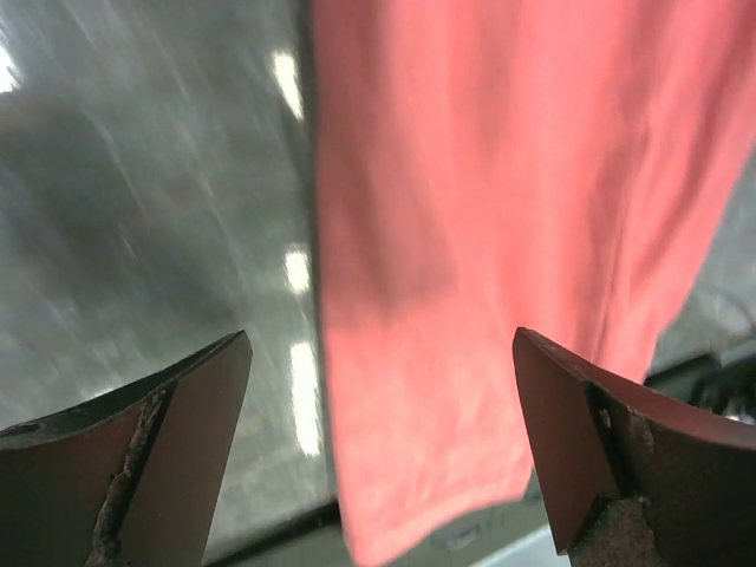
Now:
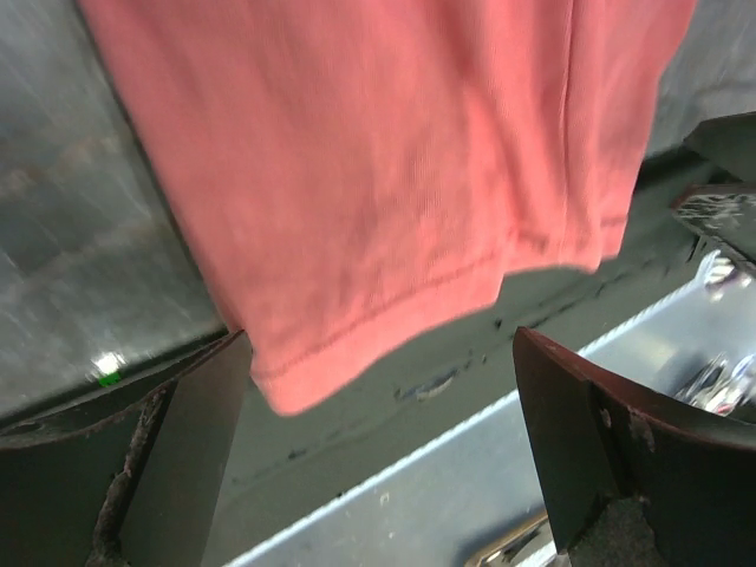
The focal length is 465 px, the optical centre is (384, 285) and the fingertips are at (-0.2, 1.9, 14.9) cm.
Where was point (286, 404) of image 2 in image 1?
[367, 558]
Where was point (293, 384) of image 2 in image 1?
[375, 546]
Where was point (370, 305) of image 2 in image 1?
[435, 491]
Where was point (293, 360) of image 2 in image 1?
[378, 531]
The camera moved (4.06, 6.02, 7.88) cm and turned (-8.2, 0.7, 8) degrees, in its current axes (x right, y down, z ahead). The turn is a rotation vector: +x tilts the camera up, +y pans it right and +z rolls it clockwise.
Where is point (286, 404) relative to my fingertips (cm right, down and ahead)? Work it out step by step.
Match in image 1: (367, 558)
Lens distortion: small
Without the rotation = (367, 558) rotated by (8.2, -0.7, -8) degrees = (394, 475)
Parallax in x = 394 - 286 = 108 px
Pixels from centre = 394 - 384 = 10 px
Depth = (focal length × move right - pixels from centre × move ahead) / parallax = (465 × 4.06 - 10 × 7.88) / 108 = (1887.9 - 78.8) / 108 = 1809.1 / 108 = 16.8 cm
Right of the camera = (x - centre x) × depth / focal length = (286 - 384) × 16.8 / 465 = -3.5 cm
Down from the camera = (y - centre y) × depth / focal length = (404 - 285) × 16.8 / 465 = 4.3 cm
From the fingertips = (right, down, depth) - fingertips = (-3.5, 4.3, 16.8) - (-0.2, 1.9, 14.9) = (-3.3, 2.4, 1.9) cm
Is that point where the fingertips would close? no
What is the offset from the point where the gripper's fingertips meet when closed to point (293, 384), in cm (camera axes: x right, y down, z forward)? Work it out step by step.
Match in image 1: (375, 546)
Lens distortion: small
Without the rotation = (375, 546) rotated by (8.2, -0.7, -8) degrees = (400, 464)
Parallax in x = 400 - 293 = 107 px
Pixels from centre = 400 - 384 = 16 px
Depth = (focal length × move right - pixels from centre × move ahead) / parallax = (465 × 4.06 - 16 × 7.88) / 107 = (1887.9 - 126.08) / 107 = 1761.82 / 107 = 16.5 cm
Right of the camera = (x - centre x) × depth / focal length = (293 - 384) × 16.5 / 465 = -3.2 cm
Down from the camera = (y - centre y) × depth / focal length = (384 - 285) × 16.5 / 465 = 3.5 cm
From the fingertips = (right, down, depth) - fingertips = (-3.2, 3.5, 16.5) - (-0.2, 1.9, 14.9) = (-3.0, 1.6, 1.6) cm
Is that point where the fingertips would close? no
